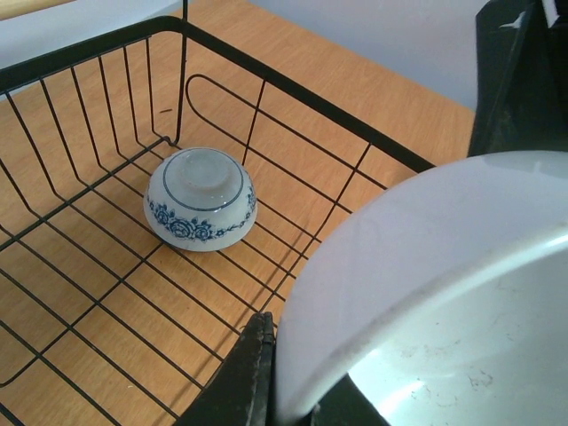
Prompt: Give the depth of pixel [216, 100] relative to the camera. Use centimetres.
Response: Approximately 50.9 cm.

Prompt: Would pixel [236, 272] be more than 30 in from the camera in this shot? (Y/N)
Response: N.

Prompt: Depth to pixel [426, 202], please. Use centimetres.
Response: Maybe 6.9 cm.

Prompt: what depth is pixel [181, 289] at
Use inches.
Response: Around 13.0 in.

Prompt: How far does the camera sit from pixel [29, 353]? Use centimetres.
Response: Looks like 27.8 cm.

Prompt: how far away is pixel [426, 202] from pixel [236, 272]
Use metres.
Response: Looks like 0.308 m.

